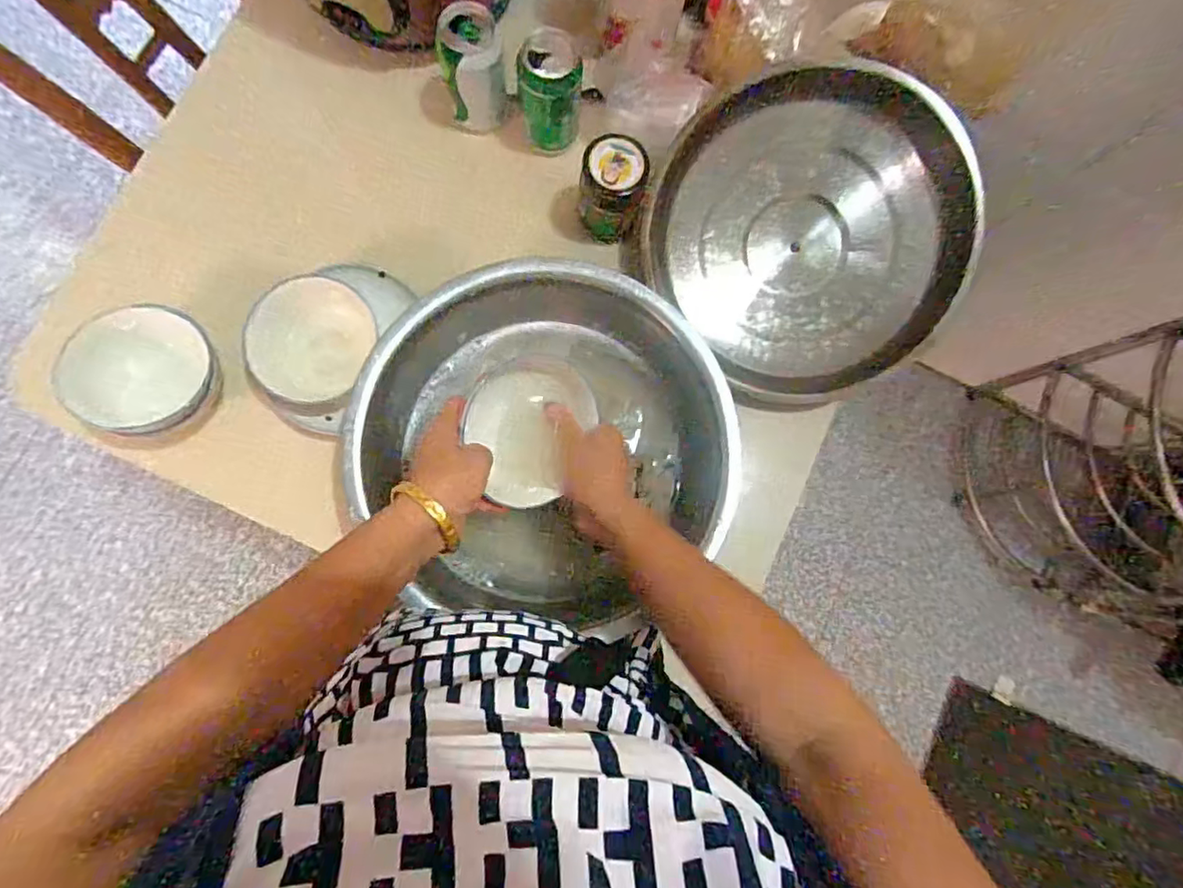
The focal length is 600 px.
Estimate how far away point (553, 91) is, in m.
0.593
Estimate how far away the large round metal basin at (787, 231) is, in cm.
64.2
